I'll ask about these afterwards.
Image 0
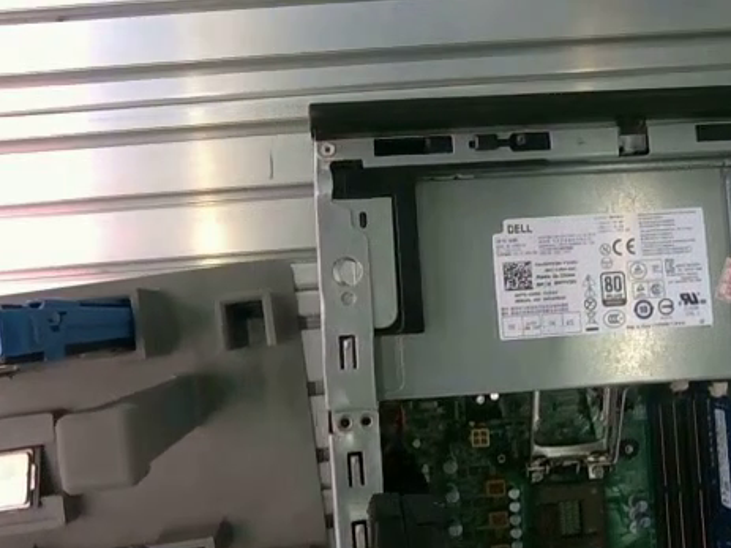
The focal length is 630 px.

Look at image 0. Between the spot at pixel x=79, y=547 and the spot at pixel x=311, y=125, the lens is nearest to the spot at pixel x=311, y=125.
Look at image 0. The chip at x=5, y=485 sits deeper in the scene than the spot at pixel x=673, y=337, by 12.8cm.
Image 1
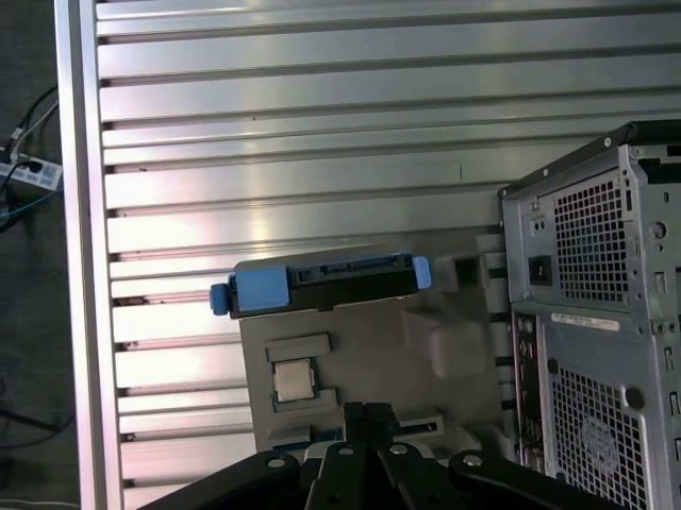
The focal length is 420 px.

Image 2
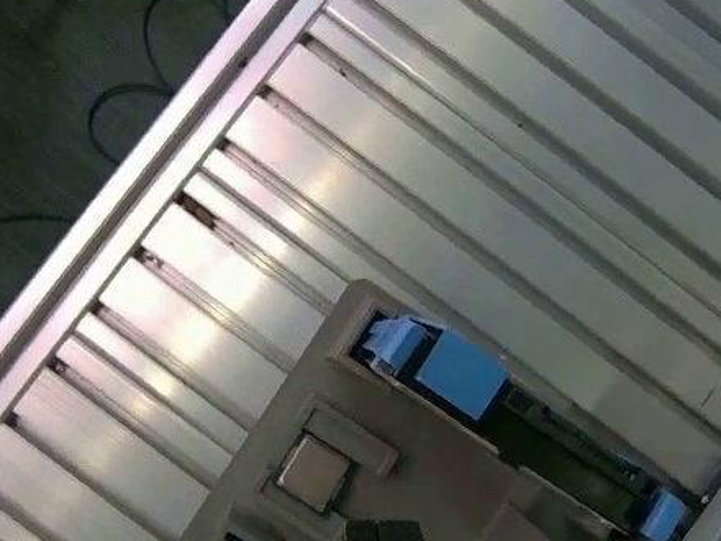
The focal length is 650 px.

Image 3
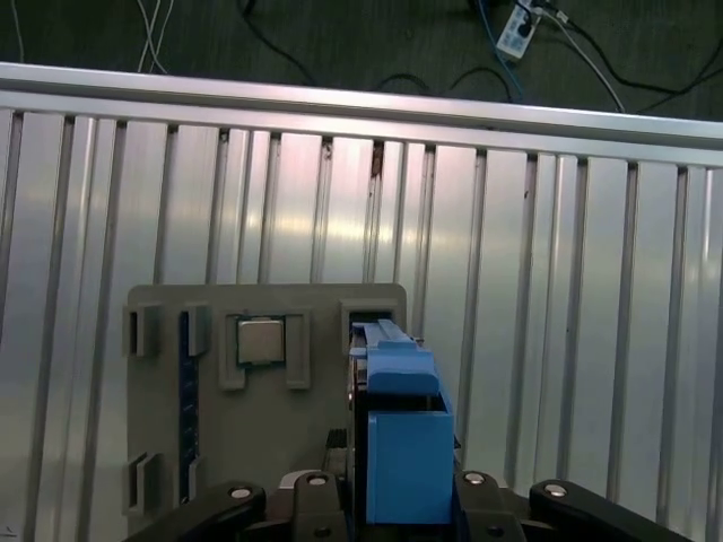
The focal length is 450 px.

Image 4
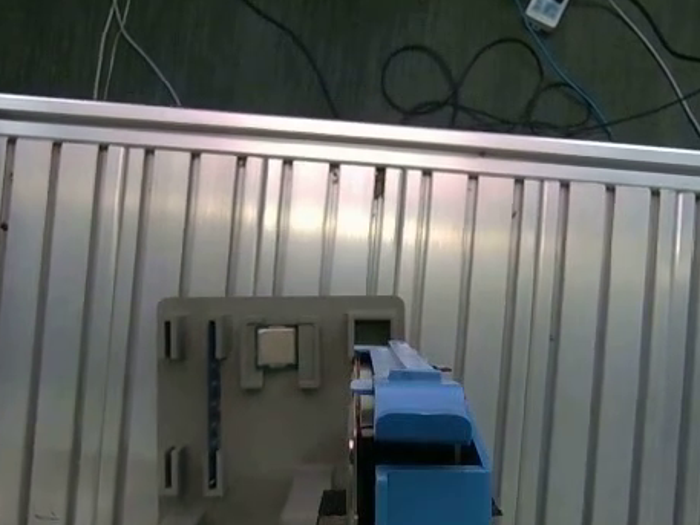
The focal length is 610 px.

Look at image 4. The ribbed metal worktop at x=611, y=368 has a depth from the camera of 51.3cm.
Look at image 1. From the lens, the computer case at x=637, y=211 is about 21.2cm away.
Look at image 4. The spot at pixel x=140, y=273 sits 52.5cm from the camera.
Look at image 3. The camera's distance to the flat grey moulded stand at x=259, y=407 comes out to 33.0cm.
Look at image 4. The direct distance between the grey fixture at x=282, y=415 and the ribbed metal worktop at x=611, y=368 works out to 28.4cm.
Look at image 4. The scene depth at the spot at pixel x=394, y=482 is 10.7cm.
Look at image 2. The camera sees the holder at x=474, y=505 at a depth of 36.6cm.
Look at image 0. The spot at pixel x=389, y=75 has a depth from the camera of 38.7cm.
